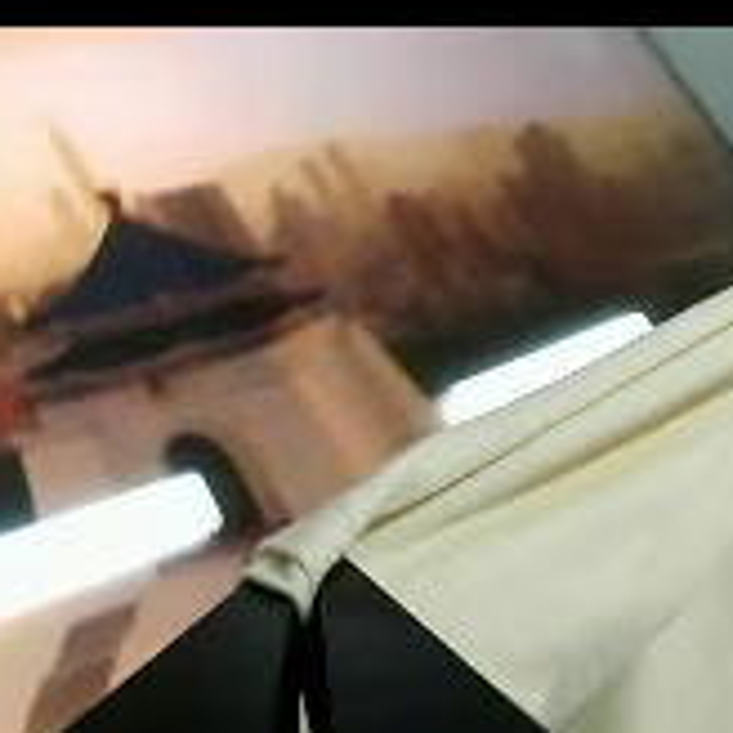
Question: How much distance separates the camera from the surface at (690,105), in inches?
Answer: ~43.4 in

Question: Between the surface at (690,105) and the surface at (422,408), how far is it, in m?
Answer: ~0.548 m

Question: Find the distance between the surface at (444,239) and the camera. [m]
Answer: ~0.826 m

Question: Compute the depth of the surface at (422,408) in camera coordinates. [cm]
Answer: ~73.1 cm

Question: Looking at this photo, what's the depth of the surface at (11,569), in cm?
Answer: ~54.0 cm

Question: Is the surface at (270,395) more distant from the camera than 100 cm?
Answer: No

